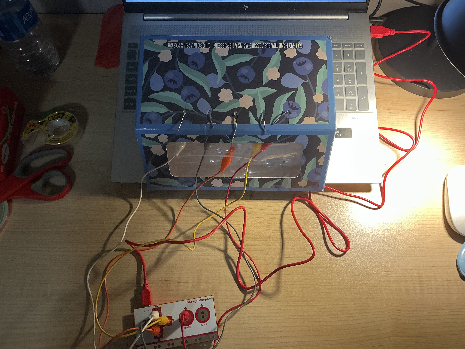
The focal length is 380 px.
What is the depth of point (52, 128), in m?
0.53
